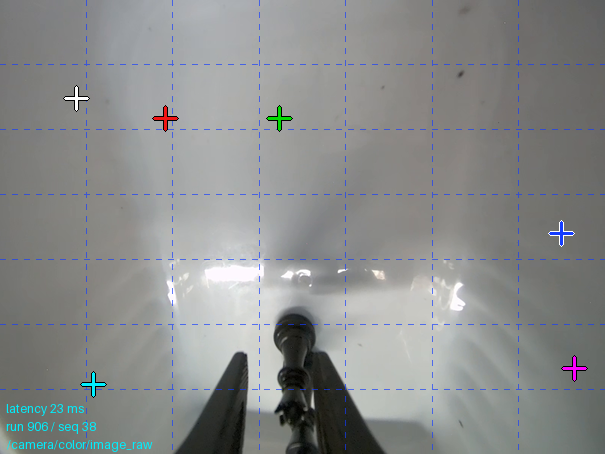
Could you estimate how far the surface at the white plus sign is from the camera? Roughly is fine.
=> 7 centimeters
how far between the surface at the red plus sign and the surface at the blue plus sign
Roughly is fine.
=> 13 centimeters
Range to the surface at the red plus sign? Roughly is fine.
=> 9 centimeters
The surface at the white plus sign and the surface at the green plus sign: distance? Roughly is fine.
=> 6 centimeters
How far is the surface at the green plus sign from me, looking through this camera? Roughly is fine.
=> 9 centimeters
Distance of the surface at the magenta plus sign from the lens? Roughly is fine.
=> 8 centimeters
